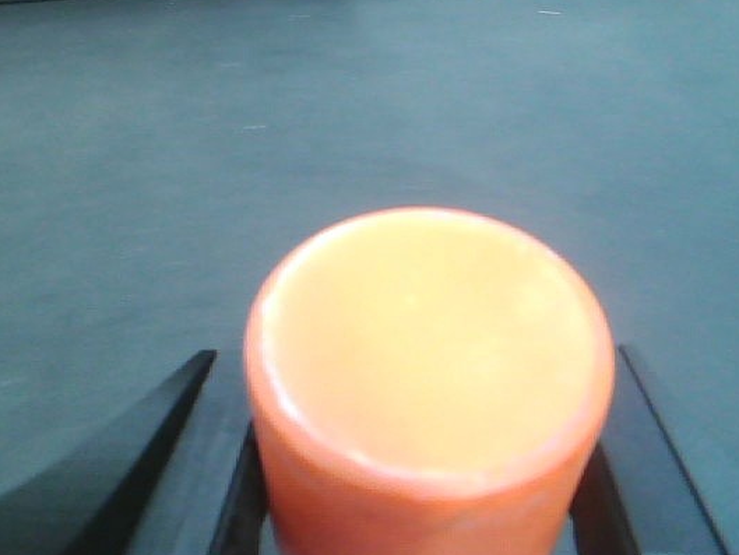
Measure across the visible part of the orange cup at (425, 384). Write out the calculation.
True size ~ 4.5 cm
Edge pixels: (247, 384), (613, 384)
Size in pixels = 613 - 247 = 366 px
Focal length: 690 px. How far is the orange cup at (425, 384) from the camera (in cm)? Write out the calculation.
Depth = focal length * true size / size in pixels = 690 * 4.5 / 366 = 8.5 cm
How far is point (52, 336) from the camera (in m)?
0.499
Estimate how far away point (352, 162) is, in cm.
64.9
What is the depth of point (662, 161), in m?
0.668
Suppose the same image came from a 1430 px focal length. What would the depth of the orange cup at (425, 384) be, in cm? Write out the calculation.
Depth = focal length * true size / size in pixels = 1430 * 4.5 / 366 = 17.6 cm
